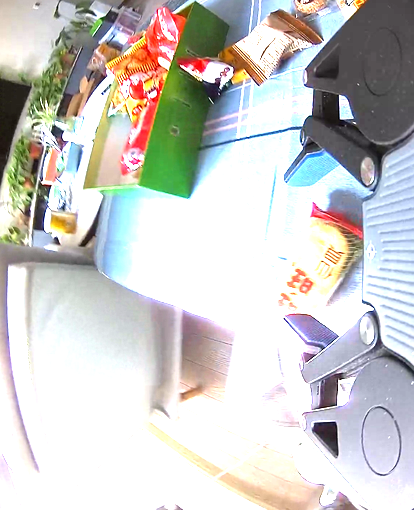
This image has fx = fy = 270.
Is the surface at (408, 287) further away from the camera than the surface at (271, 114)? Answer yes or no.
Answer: No
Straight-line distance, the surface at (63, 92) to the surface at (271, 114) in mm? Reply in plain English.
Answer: The direct distance between the surface at (63, 92) and the surface at (271, 114) works out to 2685 millimeters.
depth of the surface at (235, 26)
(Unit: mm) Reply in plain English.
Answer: Looking through the camera, the surface at (235, 26) is about 279 millimeters away.
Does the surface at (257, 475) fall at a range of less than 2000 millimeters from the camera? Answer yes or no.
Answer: Yes
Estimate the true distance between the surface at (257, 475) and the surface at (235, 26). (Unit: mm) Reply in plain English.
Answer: The surface at (257, 475) and the surface at (235, 26) are 1238 millimeters apart.
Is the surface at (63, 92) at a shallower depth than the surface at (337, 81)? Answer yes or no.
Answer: No
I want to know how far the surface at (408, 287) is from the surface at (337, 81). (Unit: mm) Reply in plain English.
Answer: Taking depth into account, the surface at (408, 287) and the surface at (337, 81) are 61 millimeters apart.
